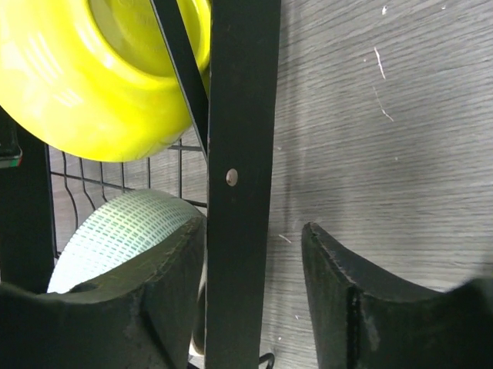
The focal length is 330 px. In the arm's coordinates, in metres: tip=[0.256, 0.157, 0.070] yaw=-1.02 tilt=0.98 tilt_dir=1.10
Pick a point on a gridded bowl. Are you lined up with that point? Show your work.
Gridded bowl: pixel (139, 218)
Where the gripper would land if it went straight down: (251, 229)
Offset right in the picture ≈ -0.040 m
Offset up in the picture ≈ 0.004 m
Picture right, in the arm's axes = (cos(yaw), sin(yaw)) = (cos(-1.02), sin(-1.02)) = (0.523, -0.852)
Picture up, in the arm's axes = (-sin(yaw), cos(yaw)) = (0.852, 0.523)
Move = offset right × picture right + offset up × picture up = -0.040 × (0.523, -0.852) + 0.004 × (0.852, 0.523) = (-0.018, 0.036) m
Goal = tip + move = (0.256, 0.157) + (-0.018, 0.036) = (0.238, 0.193) m
Distance to move = √((-0.018)² + 0.036²) = 0.040 m
Lined up (within 0.02 m)? 0.040 ≥ 0.02, so no
